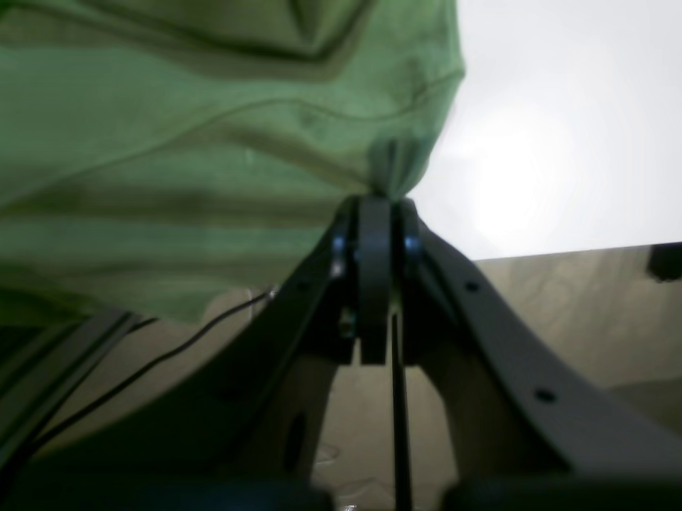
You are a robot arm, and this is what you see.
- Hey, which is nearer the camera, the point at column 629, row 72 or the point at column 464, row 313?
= point at column 464, row 313
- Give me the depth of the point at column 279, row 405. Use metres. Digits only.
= 0.063
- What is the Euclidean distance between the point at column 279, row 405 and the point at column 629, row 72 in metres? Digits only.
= 0.185
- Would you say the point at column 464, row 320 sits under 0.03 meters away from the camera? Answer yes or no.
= No.
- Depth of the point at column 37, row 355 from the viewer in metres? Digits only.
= 0.325
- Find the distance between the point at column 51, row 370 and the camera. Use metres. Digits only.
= 0.329
